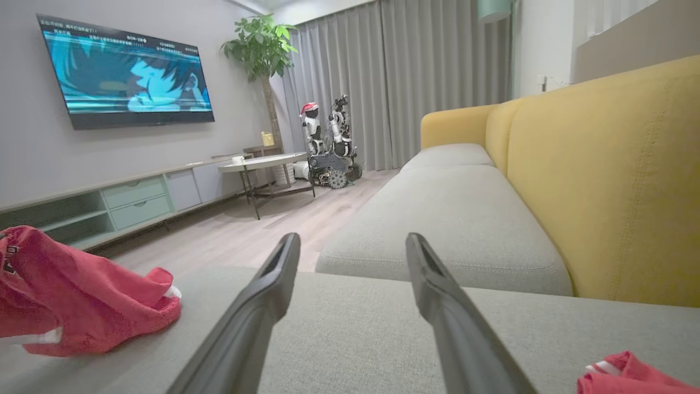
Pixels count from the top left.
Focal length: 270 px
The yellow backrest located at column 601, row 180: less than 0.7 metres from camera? yes
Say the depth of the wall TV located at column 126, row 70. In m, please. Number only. 1.98
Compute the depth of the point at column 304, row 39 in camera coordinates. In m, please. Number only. 3.55
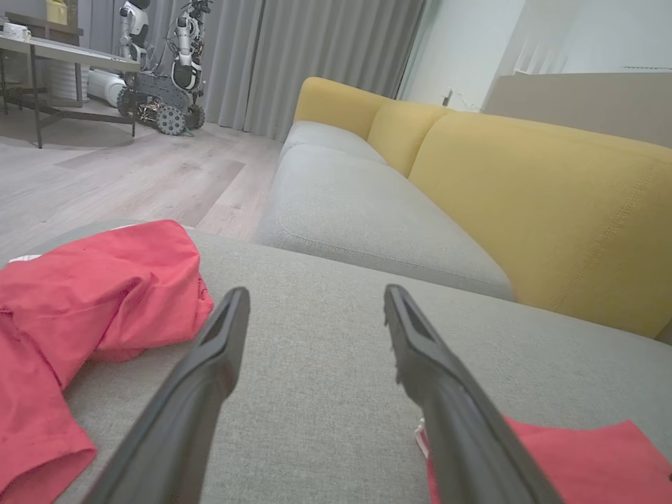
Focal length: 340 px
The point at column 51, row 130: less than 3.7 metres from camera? yes
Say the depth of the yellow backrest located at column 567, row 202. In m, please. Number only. 0.75
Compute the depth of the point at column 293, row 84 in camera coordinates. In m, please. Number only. 3.31
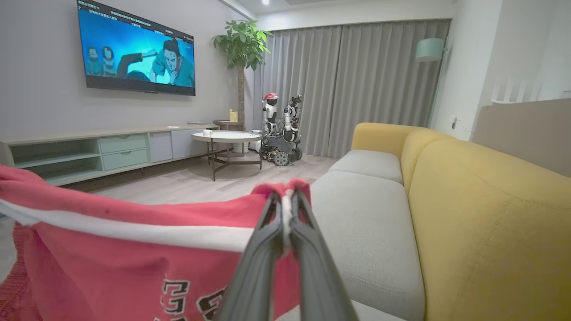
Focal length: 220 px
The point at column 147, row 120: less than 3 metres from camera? yes
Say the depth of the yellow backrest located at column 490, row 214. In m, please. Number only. 0.44
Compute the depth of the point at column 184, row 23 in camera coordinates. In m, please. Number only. 2.56
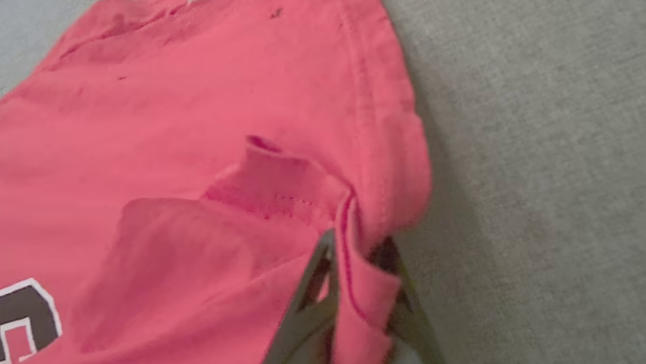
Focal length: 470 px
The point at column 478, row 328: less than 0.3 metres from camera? yes
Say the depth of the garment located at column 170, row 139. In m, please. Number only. 0.18
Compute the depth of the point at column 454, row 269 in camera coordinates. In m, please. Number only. 0.13
